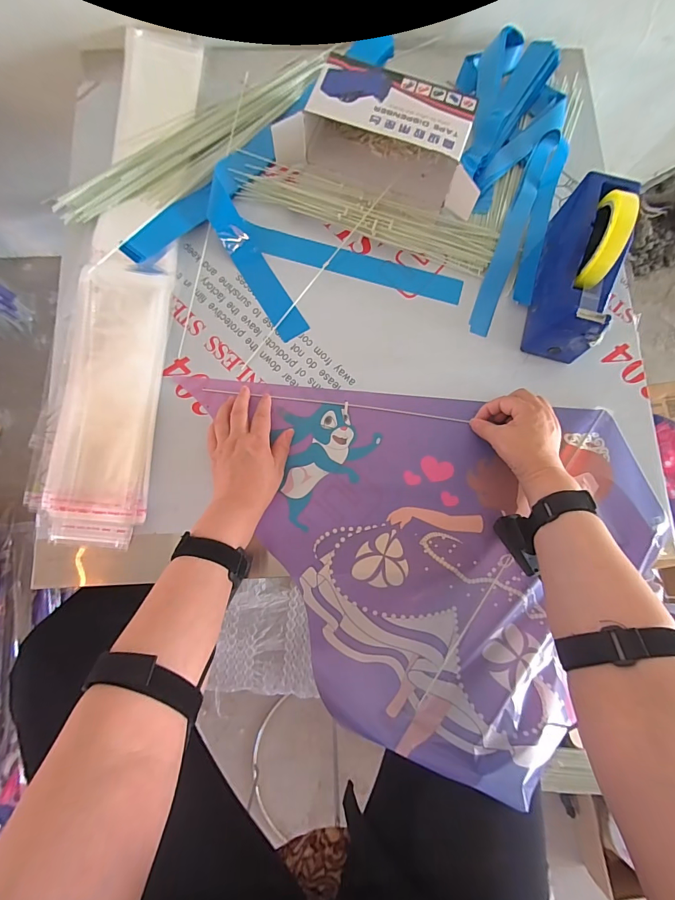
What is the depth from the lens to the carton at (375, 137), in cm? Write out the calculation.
Edges: (272, 129), (478, 190)
True size parallel to the image plane ≈ 29.6 cm
Size in pixels = √((478 − 272)² + (190 − 129)²) = 215 px
Focal length ≈ 390 px
Distance from the camera = focal length × true size / size in pixels = 390 × 29.6 / 215 = 53.7 cm
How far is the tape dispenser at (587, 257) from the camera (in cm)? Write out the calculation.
Edges: (603, 173), (556, 362)
True size parallel to the image plane ≈ 24.0 cm
Size in pixels = √((603 − 556)² + (362 − 173)²) = 195 px
Distance from the camera = focal length × true size / size in pixels = 390 × 24.0 / 195 = 48.0 cm
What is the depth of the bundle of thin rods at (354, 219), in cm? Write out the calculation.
Edges: (252, 180), (492, 255)
True size parallel to the image plane ≈ 35.8 cm
Size in pixels = √((492 − 252)² + (255 − 180)²) = 251 px
Distance from the camera = focal length × true size / size in pixels = 390 × 35.8 / 251 = 55.6 cm
